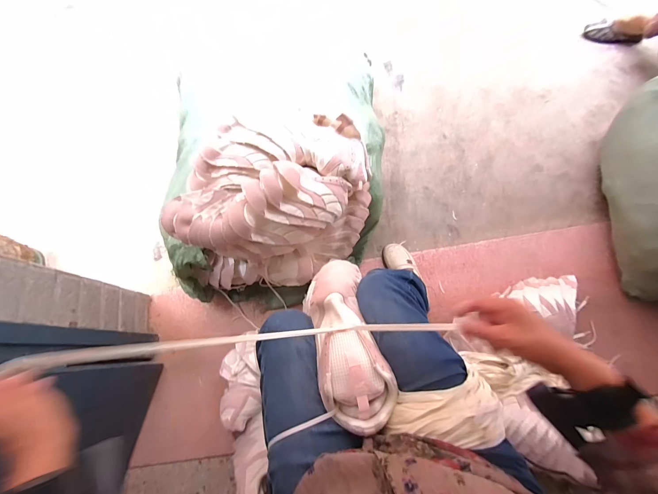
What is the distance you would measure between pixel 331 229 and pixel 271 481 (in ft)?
1.762

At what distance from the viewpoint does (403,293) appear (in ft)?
1.629

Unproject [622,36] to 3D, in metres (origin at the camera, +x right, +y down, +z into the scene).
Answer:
(1.315, -0.944, 1.310)

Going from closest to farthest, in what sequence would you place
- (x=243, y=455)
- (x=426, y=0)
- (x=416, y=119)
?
(x=243, y=455)
(x=416, y=119)
(x=426, y=0)

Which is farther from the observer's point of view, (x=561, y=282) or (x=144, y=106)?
(x=144, y=106)

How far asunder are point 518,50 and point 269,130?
1.535 m

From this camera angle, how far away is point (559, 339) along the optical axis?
12.15 inches

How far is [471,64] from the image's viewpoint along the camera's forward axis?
1.407 metres

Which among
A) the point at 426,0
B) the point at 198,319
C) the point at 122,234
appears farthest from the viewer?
the point at 426,0

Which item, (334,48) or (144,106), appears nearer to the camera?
(334,48)

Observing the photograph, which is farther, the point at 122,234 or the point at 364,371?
the point at 122,234

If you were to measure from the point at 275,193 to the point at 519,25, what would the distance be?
5.760 feet

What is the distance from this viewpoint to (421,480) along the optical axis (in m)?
0.285

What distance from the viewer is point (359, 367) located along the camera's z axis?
0.425m

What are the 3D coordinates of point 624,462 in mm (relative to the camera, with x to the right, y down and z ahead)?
(276, 201, 273)

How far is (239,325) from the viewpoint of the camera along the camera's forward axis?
92.8 cm

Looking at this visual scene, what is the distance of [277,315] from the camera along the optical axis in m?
0.529

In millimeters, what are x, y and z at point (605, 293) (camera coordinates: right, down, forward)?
(843, 141, 890)

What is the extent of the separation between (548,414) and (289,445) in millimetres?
333

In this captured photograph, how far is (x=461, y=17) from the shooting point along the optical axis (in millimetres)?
1646

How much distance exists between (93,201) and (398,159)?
4.661 feet

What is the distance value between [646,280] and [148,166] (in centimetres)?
202.4

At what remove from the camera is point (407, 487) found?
0.940 feet
